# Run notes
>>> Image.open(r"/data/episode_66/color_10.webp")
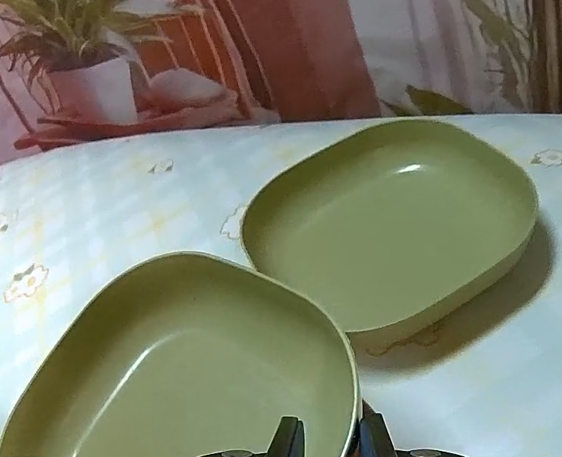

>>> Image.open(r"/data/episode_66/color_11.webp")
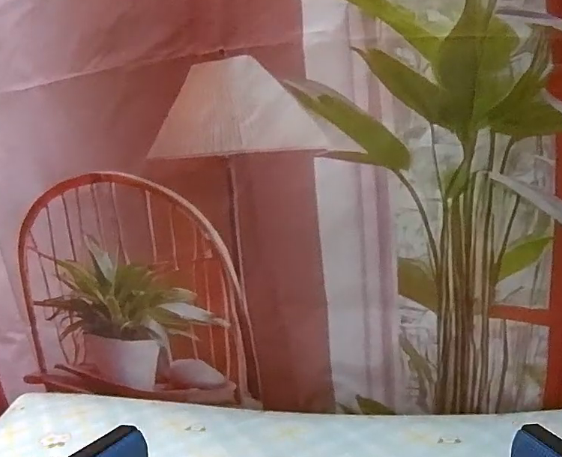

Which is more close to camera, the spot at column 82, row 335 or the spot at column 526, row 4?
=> the spot at column 526, row 4
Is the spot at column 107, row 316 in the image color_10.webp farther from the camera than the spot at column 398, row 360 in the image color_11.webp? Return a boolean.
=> false
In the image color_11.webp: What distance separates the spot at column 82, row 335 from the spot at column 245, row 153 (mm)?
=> 413 mm
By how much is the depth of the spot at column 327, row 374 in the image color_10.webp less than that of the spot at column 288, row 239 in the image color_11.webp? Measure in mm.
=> 547 mm
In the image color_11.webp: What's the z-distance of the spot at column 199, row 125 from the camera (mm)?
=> 701 mm
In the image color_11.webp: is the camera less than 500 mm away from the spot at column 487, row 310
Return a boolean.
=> false
